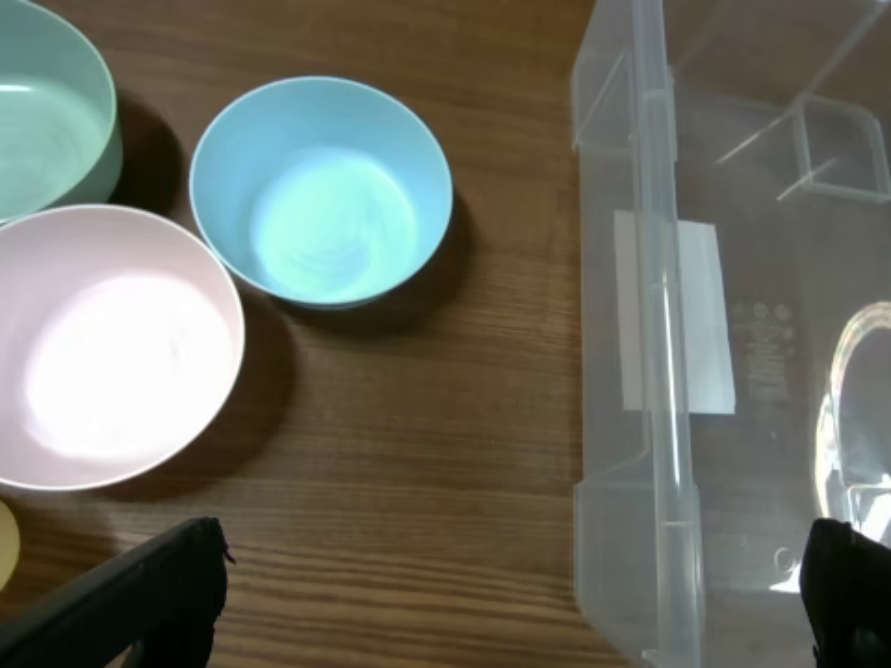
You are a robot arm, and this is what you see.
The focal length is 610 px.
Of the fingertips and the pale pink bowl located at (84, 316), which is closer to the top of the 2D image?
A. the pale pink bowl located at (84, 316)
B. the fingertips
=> A
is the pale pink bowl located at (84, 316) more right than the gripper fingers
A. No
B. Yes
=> A
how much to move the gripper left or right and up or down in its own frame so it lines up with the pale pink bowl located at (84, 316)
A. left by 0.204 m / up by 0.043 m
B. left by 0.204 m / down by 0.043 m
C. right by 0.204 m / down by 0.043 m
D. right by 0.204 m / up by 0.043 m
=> B
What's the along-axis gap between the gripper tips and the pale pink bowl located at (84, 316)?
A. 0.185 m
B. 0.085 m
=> A
